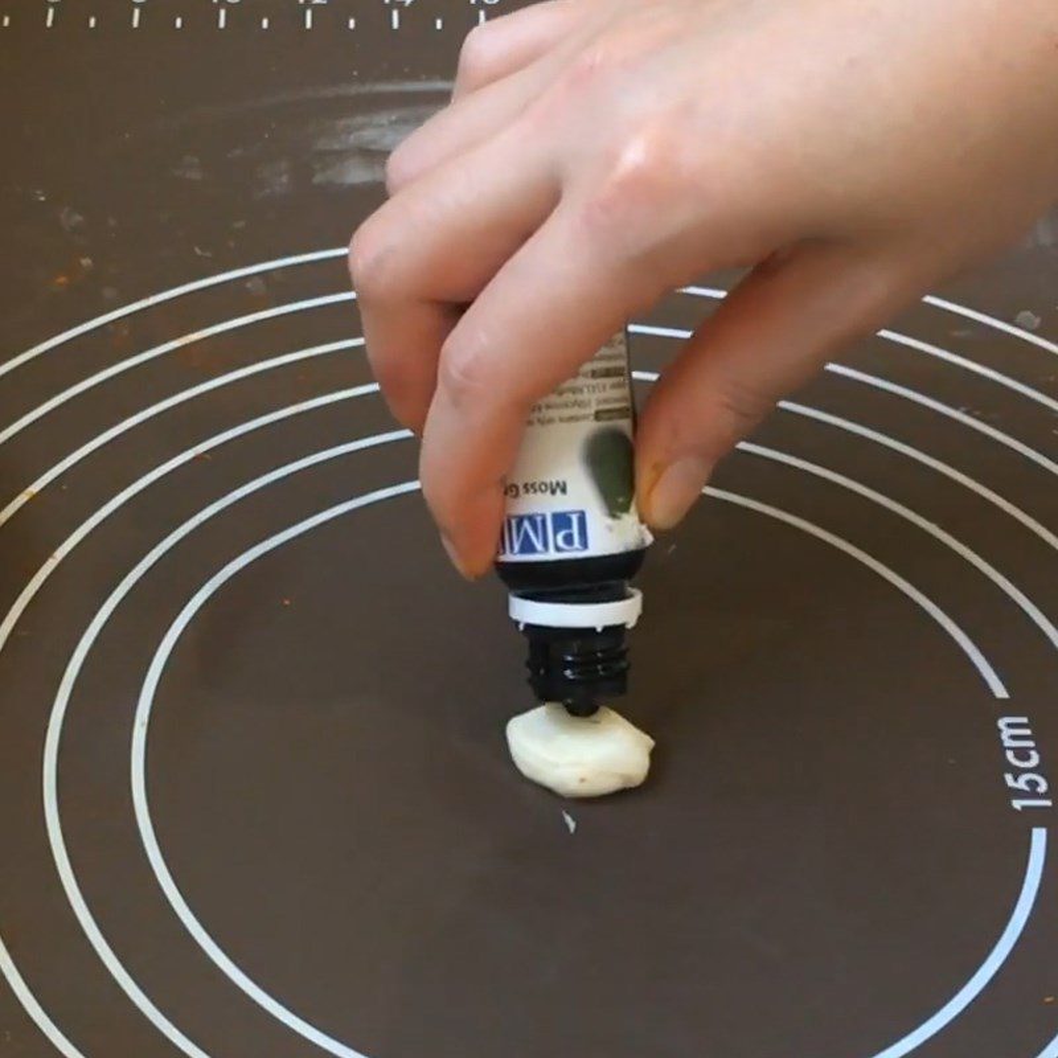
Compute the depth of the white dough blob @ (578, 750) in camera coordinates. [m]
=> 0.385 meters
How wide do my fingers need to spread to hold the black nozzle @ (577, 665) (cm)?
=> 1.6 centimeters
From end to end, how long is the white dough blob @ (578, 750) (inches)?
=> 0.9 inches
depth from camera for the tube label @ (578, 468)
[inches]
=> 14.4 inches
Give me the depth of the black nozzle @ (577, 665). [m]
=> 0.376 meters
